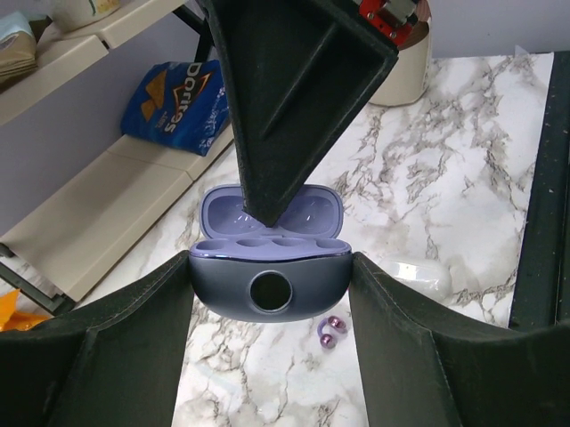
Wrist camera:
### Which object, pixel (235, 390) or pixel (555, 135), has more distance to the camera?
pixel (555, 135)

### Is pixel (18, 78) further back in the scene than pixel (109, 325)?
yep

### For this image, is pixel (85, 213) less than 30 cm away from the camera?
nope

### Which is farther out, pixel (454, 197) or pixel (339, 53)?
pixel (454, 197)

